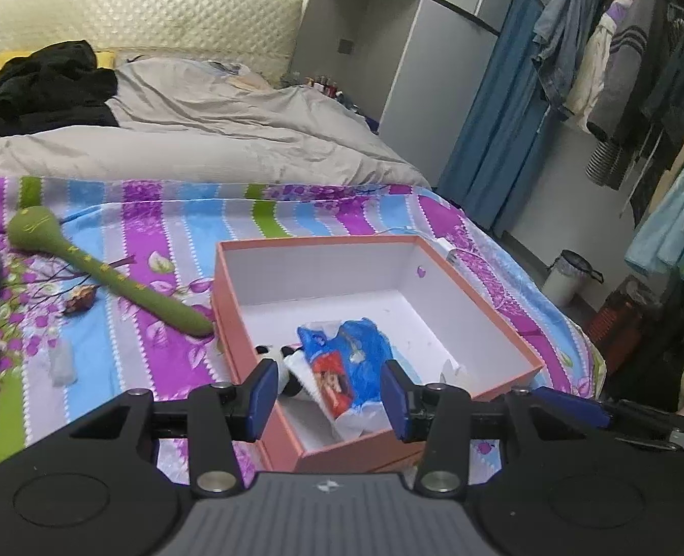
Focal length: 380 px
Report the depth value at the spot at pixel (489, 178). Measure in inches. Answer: 90 in
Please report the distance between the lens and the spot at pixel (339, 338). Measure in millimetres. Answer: 439 mm
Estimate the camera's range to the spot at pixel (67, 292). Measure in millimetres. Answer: 458 mm
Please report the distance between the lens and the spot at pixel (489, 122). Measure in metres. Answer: 2.22 m
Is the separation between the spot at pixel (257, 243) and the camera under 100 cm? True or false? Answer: True
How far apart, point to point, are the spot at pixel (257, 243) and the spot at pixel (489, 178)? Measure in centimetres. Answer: 216 cm
